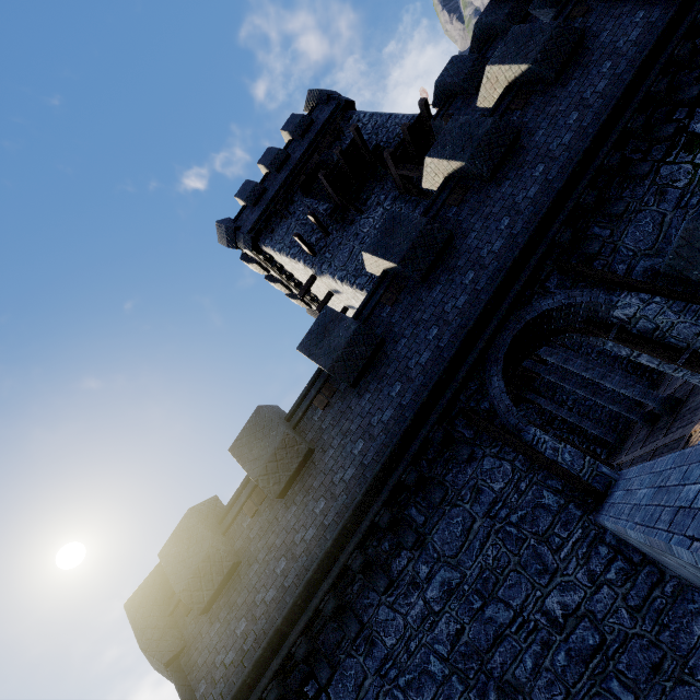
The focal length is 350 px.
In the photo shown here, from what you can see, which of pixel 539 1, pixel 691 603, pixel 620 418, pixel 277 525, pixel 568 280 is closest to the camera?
pixel 691 603

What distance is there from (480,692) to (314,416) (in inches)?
224

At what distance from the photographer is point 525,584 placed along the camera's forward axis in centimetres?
593

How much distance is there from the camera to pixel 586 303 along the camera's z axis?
7.01 m

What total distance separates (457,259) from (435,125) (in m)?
9.43

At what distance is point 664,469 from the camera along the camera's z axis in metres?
3.50

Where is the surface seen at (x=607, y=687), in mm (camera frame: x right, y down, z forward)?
(3754, 4918, 5102)

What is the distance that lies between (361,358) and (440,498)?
10.9 feet

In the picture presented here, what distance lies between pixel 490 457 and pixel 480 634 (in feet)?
9.62

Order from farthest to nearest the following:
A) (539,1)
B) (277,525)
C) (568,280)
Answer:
(539,1) > (277,525) > (568,280)

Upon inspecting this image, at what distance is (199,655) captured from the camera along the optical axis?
7.61 meters

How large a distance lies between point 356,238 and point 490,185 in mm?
9098

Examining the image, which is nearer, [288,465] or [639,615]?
[639,615]

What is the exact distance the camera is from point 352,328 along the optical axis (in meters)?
8.18

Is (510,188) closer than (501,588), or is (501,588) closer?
(501,588)

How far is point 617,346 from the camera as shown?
315 inches

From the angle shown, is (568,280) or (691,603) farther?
(568,280)

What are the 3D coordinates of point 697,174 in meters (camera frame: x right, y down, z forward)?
(6.89, -3.48, 6.95)

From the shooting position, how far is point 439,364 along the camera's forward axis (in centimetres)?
747

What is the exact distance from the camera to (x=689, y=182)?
696 cm

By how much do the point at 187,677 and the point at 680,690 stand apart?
8837 mm

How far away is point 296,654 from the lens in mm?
6848

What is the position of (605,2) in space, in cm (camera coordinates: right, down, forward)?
(645, -877, 884)
